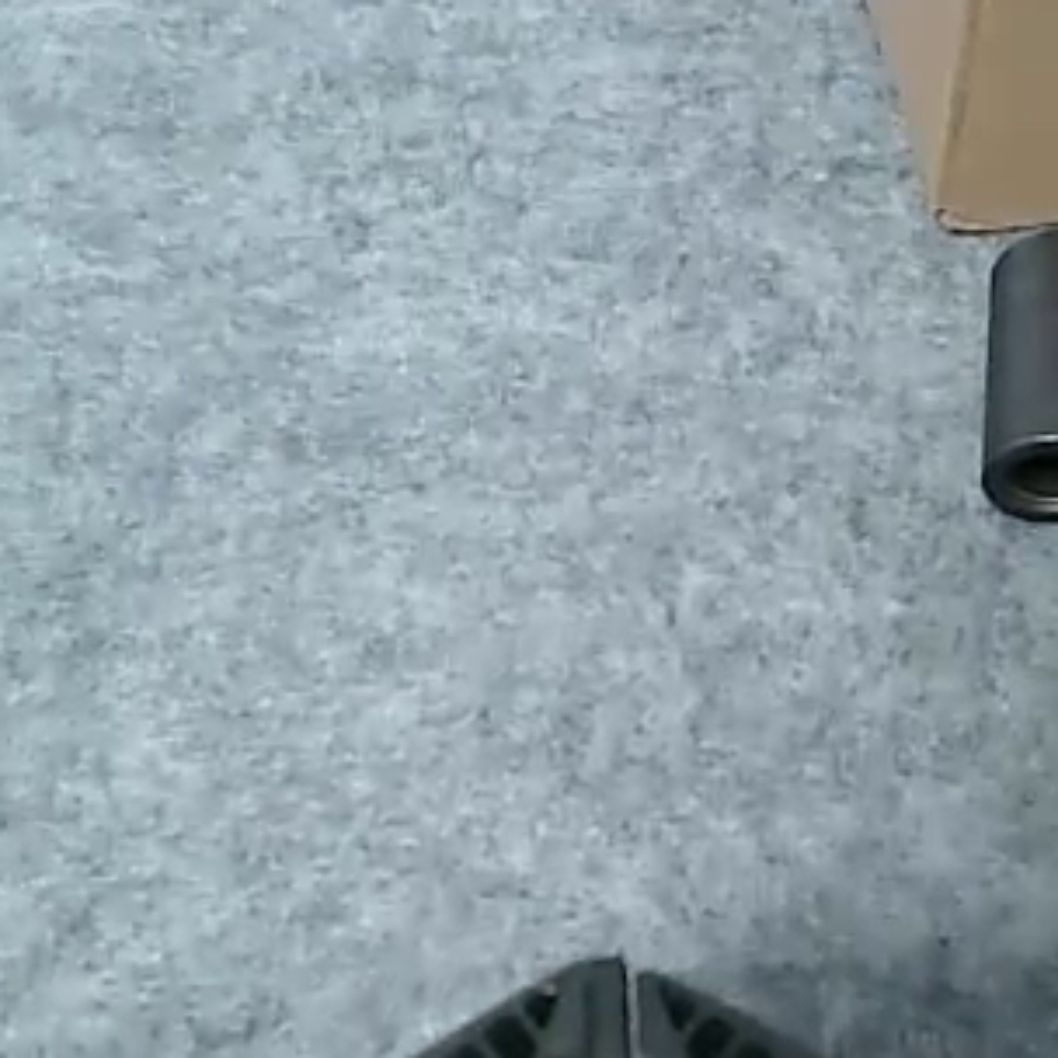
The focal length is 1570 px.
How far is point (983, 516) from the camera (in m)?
0.21
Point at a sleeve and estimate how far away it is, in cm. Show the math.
Location: (1056, 374)
Edge pixels: (1056, 231), (1056, 520)
Apparent size = 520 - 231 = 289 px
Physical size ≈ 3.8 cm
Distance = focal length × physical size / apparent size = 1570 × 3.8 / 289 = 20.6 cm
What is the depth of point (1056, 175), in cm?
22.0
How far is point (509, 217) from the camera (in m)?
0.23
